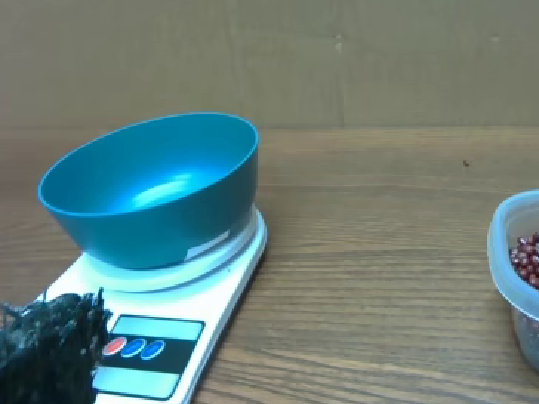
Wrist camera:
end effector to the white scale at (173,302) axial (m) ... 0.19
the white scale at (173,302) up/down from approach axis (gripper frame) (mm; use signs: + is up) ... -173
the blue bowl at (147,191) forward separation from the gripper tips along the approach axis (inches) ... 12
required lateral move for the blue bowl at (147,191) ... left
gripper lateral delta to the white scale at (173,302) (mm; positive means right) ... -119
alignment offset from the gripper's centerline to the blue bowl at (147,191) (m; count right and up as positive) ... [-0.18, -0.15]
